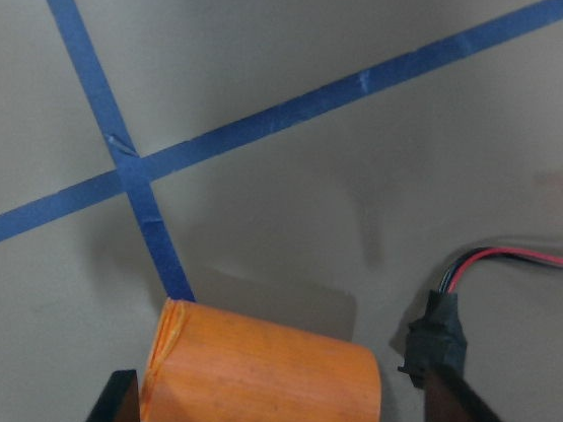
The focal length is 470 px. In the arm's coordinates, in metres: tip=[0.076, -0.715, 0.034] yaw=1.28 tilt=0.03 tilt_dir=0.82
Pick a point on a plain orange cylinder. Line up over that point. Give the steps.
Plain orange cylinder: at (264, 384)
Spot straight below the gripper: (277, 376)
Gap right in the image ≈ -0.005 m
Gap up in the image ≈ -0.002 m
Image right, in the arm's axes = (cos(yaw), sin(yaw)) = (cos(1.28), sin(1.28)) = (0.287, 0.958)
Image up, in the arm's axes = (-sin(yaw), cos(yaw)) = (-0.958, 0.287)
Move = gap right × image right + gap up × image up = -0.005 × (0.287, 0.958) + (-0.002) × (-0.958, 0.287) = (0.000, -0.005) m
Goal = tip + move = (0.076, -0.715) + (0.000, -0.005) = (0.076, -0.720) m
Distance to move = √(0.000² + (-0.005)²) = 0.005 m
Lined up to begin with (within 0.02 m)? 0.005 < 0.02, so yes
